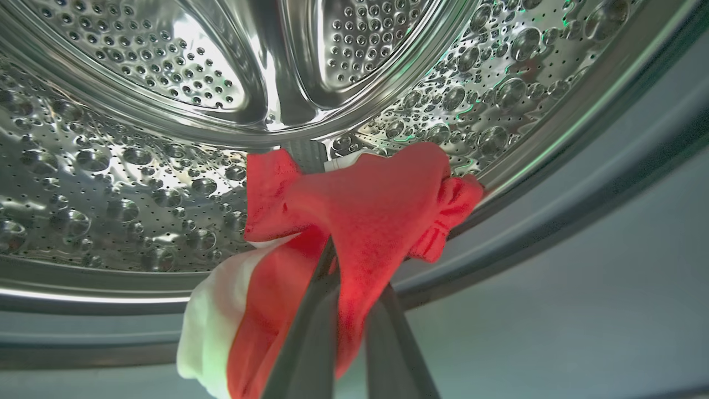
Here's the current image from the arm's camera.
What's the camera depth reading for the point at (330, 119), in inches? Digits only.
13.9
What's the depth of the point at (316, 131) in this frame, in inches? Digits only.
14.0
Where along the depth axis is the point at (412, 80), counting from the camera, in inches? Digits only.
12.4
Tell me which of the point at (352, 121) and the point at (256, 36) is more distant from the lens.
point at (352, 121)
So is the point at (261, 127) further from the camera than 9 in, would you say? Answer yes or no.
yes
